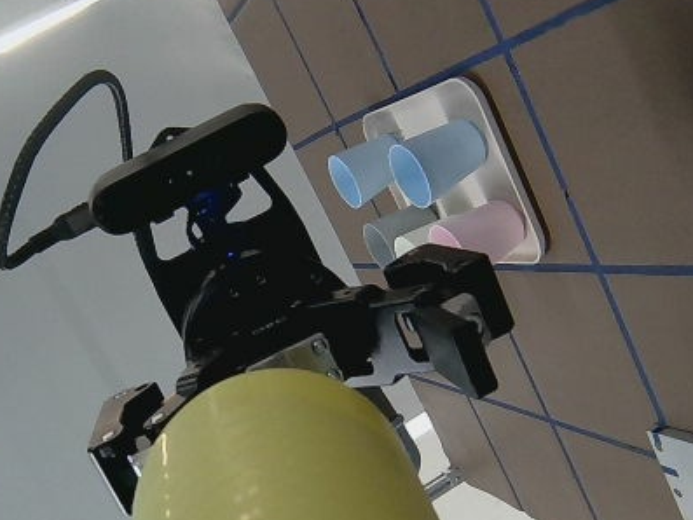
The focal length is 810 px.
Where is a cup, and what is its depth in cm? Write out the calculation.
Location: (439, 156)
Opposite edges: (397, 182), (480, 134)
Apparent size = sqrt((480 - 397)^2 + (182 - 134)^2) = 96 px
True size: about 10.0 cm
Distance = focal length * true size / apparent size = 810 * 10.0 / 96 = 84.4 cm
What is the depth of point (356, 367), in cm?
29.3
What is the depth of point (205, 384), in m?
0.306
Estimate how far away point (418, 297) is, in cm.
27.3
